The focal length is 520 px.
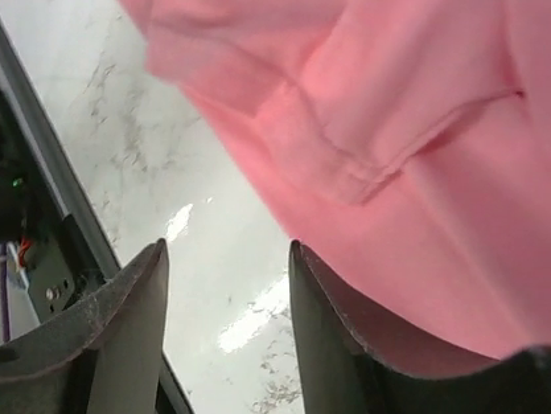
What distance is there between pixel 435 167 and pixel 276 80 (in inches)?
2.89

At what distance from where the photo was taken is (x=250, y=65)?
0.20 m

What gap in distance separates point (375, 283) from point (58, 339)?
5.45 inches

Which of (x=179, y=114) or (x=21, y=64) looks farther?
(x=21, y=64)

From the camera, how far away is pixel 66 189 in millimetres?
372

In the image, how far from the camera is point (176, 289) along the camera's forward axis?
0.956 feet

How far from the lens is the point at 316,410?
10.5 cm

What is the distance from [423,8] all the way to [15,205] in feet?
1.09

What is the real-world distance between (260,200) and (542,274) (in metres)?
0.12

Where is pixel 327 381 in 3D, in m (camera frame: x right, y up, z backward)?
(0.009, -0.030, -0.091)

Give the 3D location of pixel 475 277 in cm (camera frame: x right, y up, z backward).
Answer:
(6.4, -2.2, -17.2)

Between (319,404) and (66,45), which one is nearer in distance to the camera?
(319,404)

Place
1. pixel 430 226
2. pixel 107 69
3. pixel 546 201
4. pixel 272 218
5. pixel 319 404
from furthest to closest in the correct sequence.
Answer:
pixel 107 69, pixel 272 218, pixel 430 226, pixel 546 201, pixel 319 404

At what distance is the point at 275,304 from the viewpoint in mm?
239

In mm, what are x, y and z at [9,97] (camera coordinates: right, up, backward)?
(-221, 91, -408)

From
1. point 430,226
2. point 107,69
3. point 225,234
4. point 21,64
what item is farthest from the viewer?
point 21,64

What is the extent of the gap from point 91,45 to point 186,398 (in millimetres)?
222

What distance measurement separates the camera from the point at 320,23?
0.19 m

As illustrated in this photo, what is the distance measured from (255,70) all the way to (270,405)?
15.8 cm

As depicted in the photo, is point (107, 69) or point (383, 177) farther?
point (107, 69)

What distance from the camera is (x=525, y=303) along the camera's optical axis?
16.3cm

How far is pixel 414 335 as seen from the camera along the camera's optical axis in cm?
8.6

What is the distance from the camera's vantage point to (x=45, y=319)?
1.308ft
